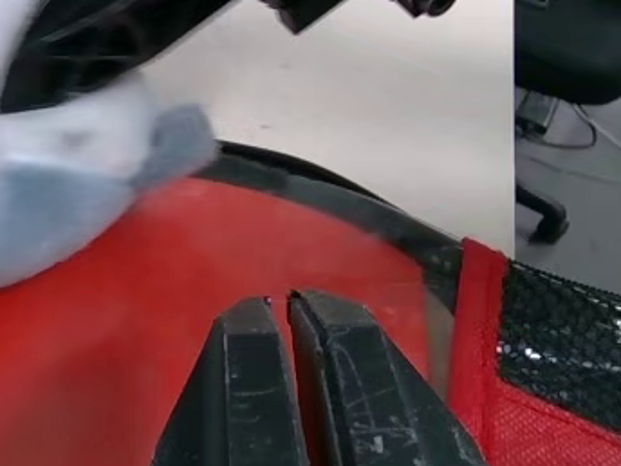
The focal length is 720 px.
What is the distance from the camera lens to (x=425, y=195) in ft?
0.81

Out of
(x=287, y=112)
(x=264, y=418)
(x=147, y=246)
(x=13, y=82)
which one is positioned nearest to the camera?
(x=264, y=418)

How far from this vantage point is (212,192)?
0.662 feet

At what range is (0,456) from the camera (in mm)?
132

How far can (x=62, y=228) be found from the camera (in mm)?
148

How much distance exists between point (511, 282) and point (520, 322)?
1.1 centimetres

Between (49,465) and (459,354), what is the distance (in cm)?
9.3

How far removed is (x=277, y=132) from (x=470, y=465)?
196 millimetres

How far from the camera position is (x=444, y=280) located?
18.8 cm

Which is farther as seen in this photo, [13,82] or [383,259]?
[383,259]

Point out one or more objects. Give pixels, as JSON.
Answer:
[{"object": "black office chair", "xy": [593, 0]}]

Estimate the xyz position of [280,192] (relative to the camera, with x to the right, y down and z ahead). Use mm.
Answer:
(-9, -12, 208)

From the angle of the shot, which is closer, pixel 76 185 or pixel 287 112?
pixel 76 185

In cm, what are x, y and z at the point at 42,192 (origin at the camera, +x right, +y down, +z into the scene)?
(-5.5, -0.8, 13.9)

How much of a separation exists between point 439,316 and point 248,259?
51 mm

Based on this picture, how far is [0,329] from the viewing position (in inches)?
5.94

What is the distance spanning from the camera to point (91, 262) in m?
0.17

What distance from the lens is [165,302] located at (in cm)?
17.0
